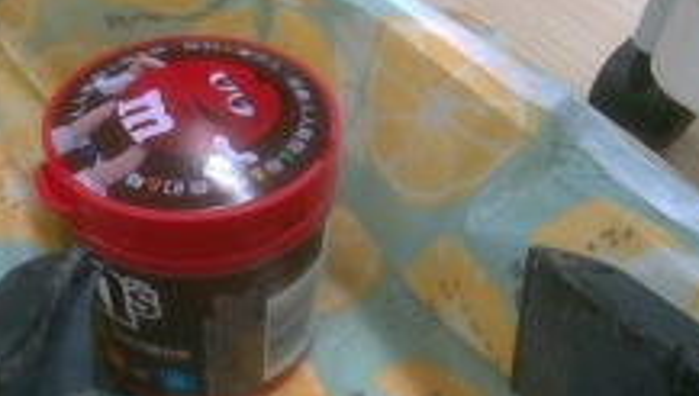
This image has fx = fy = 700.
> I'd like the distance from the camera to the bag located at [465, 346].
Approximately 19 cm
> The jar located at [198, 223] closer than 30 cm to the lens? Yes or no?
Yes
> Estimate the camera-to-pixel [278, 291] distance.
Approximately 15 cm
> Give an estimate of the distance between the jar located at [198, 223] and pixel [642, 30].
Approximately 19 cm
